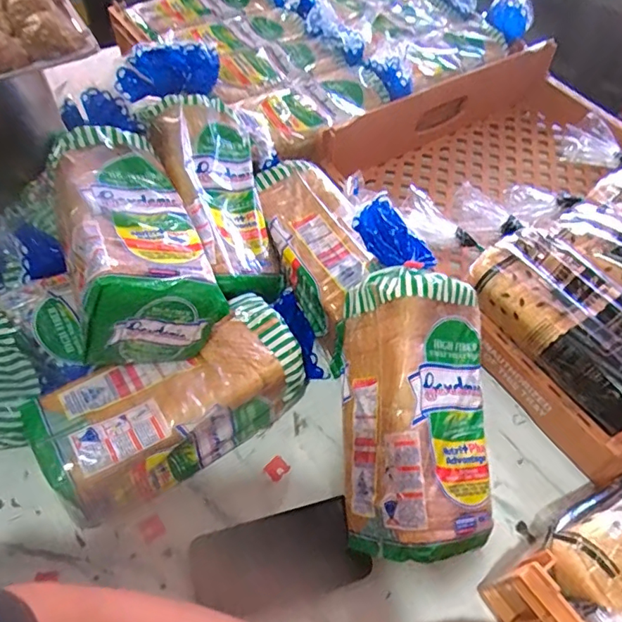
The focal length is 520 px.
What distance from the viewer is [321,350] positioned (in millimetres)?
632

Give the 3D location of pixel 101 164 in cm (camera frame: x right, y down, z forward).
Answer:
(-23.2, -16.2, 57.0)

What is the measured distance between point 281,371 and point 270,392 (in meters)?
0.031

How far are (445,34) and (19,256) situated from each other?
2.615 feet

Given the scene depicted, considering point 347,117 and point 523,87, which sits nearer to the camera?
point 347,117

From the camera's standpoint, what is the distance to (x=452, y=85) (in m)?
0.850

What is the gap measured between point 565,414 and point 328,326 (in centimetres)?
27.9

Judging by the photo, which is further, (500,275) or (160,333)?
(500,275)

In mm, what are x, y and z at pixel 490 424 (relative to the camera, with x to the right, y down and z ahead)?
(209, 133, 602)

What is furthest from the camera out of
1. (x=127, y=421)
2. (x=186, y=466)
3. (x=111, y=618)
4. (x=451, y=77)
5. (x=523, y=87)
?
(x=523, y=87)

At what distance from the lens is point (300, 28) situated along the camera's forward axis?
95.3 centimetres

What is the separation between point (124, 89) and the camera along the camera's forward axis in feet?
2.186

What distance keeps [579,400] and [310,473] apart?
0.968ft

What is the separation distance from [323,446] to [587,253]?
38.8 cm

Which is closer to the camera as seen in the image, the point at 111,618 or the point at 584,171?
the point at 111,618

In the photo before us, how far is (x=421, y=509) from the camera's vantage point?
1.420 feet

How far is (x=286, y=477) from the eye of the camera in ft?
1.837

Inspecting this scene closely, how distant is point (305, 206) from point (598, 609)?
501 millimetres

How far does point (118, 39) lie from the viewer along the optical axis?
0.986 m

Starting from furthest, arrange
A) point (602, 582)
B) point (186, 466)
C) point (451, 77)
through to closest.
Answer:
point (451, 77) → point (186, 466) → point (602, 582)

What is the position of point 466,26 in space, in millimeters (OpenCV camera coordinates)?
(284, -519, 940)

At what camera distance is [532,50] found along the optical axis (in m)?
0.888

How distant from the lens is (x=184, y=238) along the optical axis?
538mm
